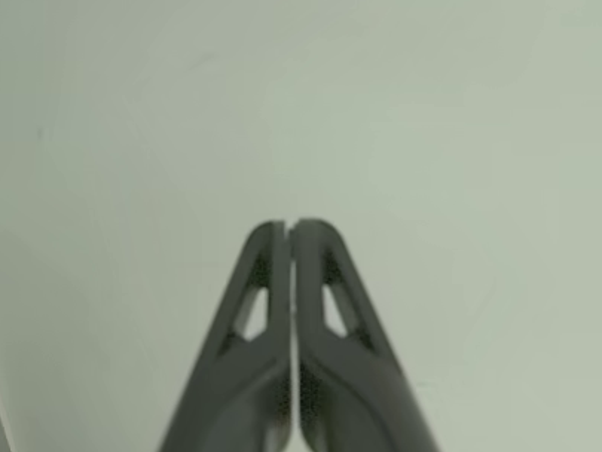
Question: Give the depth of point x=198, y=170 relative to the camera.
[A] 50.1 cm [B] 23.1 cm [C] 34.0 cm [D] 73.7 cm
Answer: [D] 73.7 cm

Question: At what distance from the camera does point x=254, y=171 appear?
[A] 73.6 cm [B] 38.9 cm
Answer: [A] 73.6 cm

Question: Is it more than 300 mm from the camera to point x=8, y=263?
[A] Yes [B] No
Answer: [A] Yes

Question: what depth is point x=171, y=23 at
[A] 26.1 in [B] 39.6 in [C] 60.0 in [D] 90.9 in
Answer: [A] 26.1 in

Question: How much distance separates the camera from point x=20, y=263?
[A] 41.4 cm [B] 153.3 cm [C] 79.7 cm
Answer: [C] 79.7 cm

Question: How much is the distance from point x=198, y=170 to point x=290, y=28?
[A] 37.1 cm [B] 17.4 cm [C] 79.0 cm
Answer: [B] 17.4 cm

